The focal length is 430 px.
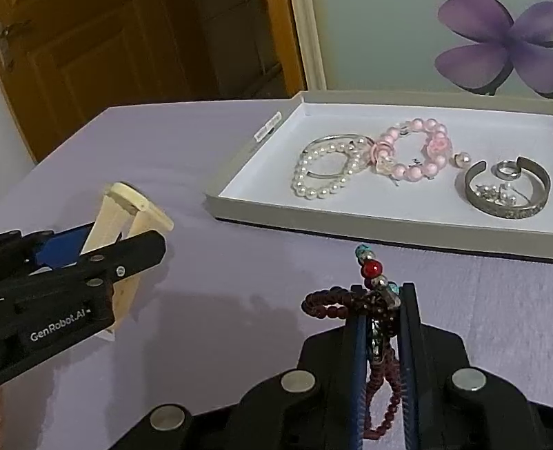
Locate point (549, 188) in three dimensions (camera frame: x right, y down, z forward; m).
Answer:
(0.200, -0.025, 0.267)

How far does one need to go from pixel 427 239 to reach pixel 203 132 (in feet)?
1.067

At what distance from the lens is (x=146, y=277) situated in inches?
12.97

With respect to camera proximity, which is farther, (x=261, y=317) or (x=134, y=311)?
(x=134, y=311)

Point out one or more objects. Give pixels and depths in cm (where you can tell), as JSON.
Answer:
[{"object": "watch", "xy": [129, 212], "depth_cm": 23.9}, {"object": "silver cuff", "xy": [508, 188], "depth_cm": 29.4}, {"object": "pearl bracelet", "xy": [325, 171]}, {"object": "pink bead bracelet", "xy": [415, 150]}, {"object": "dark red bead strand", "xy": [377, 316]}]

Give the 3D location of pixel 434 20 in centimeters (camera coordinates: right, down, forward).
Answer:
(26.6, -36.5, 65.5)

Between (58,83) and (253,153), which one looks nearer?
(253,153)

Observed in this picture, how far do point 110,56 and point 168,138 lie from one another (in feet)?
3.898

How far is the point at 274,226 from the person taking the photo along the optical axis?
32.8 centimetres

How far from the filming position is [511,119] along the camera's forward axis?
35.4 centimetres

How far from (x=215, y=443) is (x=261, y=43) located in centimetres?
271.4

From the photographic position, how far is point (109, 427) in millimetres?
234

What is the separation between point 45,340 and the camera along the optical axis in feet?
0.445

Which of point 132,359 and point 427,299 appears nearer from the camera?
point 427,299

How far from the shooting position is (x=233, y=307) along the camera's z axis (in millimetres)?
284

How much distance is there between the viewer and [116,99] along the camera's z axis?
1.525 m

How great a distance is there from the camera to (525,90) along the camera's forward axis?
2.150 ft

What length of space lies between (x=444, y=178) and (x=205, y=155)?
0.254 metres
